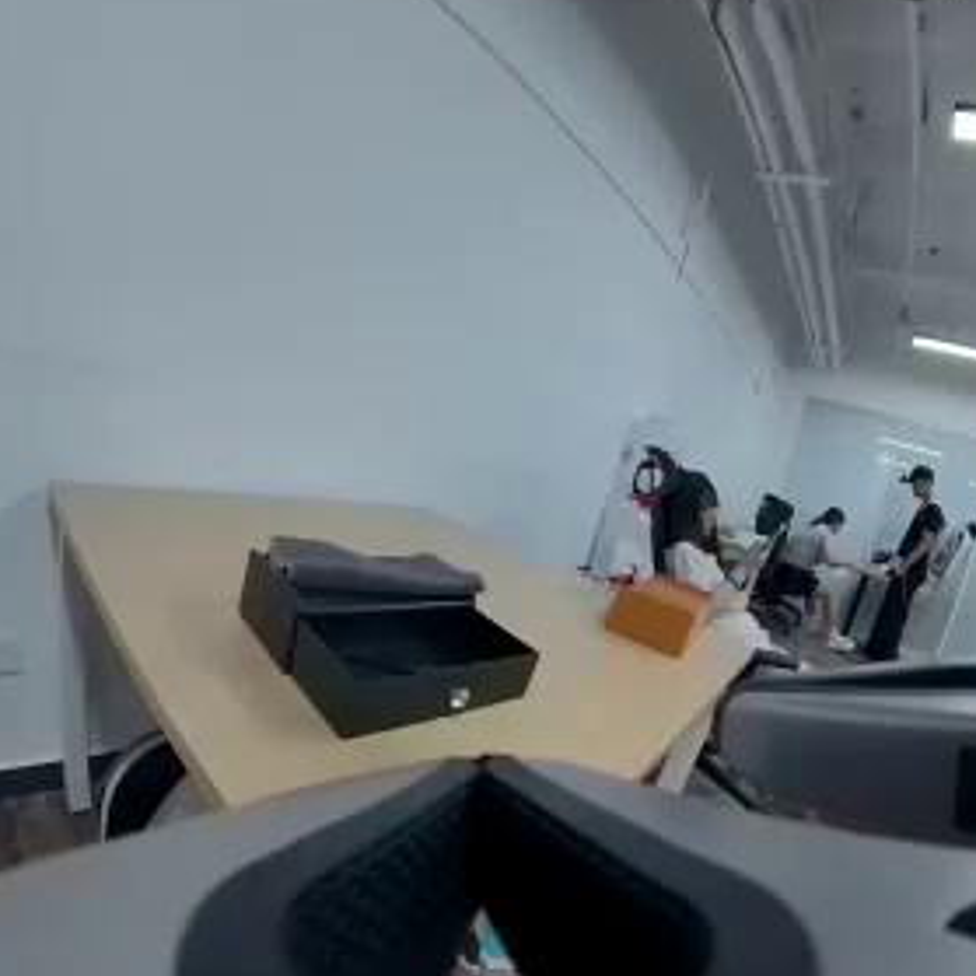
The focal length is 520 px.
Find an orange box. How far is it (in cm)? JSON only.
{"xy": [659, 617], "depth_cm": 81.2}
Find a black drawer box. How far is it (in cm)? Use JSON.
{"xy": [383, 631], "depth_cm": 57.7}
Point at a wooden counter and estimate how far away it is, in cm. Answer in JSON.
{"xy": [169, 610], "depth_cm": 54.0}
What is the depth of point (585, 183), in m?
1.714
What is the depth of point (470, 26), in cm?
115.9
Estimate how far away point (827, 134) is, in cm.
227.4
